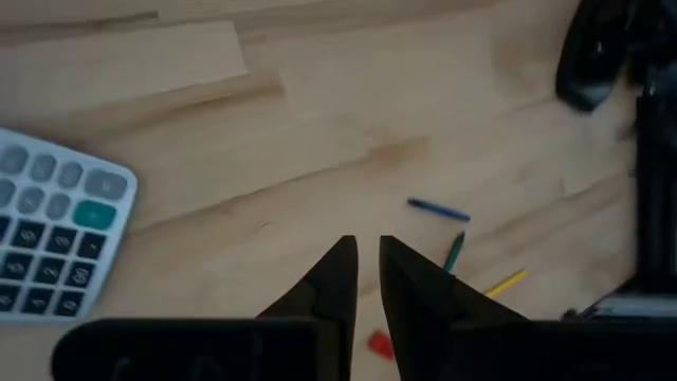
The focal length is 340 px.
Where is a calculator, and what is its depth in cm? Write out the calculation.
Position in the image: (67, 191)
Endpoints: (68, 148), (68, 321)
Apparent size = 321 - 148 = 173 px
Real size: about 12.1 cm
Distance = focal length * real size / apparent size = 340 * 12.1 / 173 = 23.8 cm
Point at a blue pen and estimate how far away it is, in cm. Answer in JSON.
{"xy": [442, 211], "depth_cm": 38.0}
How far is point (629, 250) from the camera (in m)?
0.570
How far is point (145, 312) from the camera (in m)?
0.271
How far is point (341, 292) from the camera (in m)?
0.068
